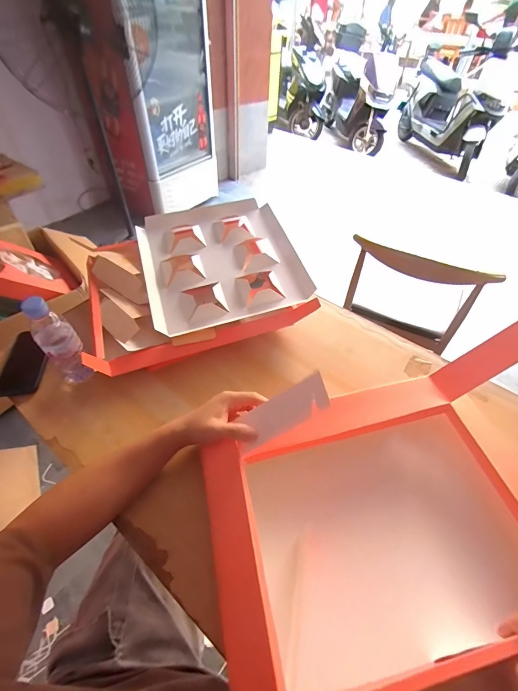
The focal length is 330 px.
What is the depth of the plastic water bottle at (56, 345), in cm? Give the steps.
Edge pixels: (25, 299), (88, 378)
Actual span ≈ 17.3 cm
Span in the image = √((88 − 25)² + (378 − 299)²) = 101 px
Distance = focal length × actual span ÷ span in the image = 330 × 17.3 ÷ 101 = 56.5 cm
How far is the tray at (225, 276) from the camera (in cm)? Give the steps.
Edge pixels: (147, 299), (301, 261)
Actual span ≈ 36.5 cm
Span in the image = √((301 − 147)² + (299 − 261)²) = 159 px
Distance = focal length × actual span ÷ span in the image = 330 × 36.5 ÷ 159 = 75.8 cm
